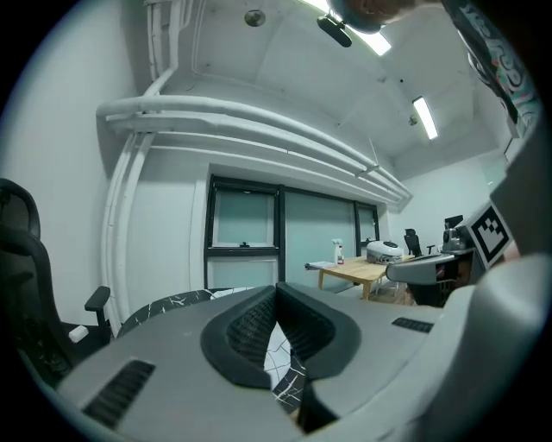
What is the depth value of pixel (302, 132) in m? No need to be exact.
1.0

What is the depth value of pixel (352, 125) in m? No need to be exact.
2.0

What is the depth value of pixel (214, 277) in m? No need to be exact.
1.3

